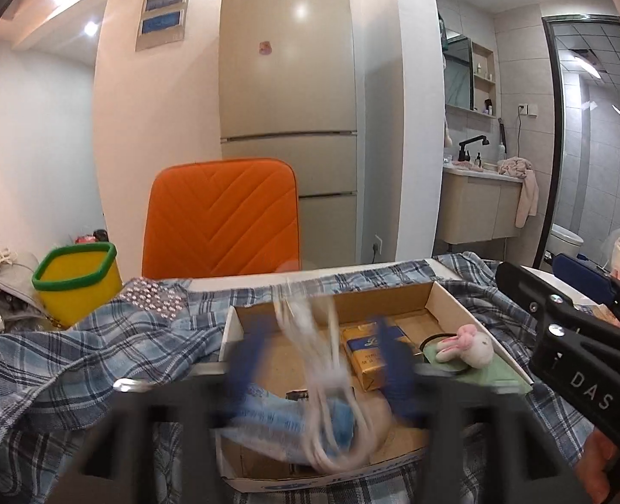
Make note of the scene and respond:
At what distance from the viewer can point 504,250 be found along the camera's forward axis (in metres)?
1.71

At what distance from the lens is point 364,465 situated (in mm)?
114

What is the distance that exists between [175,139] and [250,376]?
153.0 cm

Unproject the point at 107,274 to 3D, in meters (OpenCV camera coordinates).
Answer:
(-0.266, 0.030, 0.269)

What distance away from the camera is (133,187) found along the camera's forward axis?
1293mm

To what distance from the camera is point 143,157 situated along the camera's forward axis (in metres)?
1.24

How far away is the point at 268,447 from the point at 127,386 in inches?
3.61

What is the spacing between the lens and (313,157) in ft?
3.14

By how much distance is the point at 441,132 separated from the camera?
107.2 cm

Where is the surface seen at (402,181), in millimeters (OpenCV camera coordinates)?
(430, -327, 1146)

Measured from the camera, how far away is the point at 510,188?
1260 millimetres

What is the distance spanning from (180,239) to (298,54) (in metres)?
0.80

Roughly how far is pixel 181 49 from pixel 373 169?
1.35 m

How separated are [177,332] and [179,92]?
4.688 feet

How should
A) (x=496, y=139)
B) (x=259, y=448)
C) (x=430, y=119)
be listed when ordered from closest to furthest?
(x=259, y=448) → (x=430, y=119) → (x=496, y=139)

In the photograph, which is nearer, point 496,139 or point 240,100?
point 240,100

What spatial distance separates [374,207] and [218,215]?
1.16 metres

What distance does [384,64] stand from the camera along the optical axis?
1.06 meters

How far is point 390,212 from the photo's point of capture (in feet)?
4.25

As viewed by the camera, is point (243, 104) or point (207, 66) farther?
point (207, 66)

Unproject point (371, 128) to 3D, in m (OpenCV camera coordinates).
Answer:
(0.350, -0.710, 1.365)

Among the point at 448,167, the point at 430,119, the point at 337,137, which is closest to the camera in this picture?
the point at 337,137
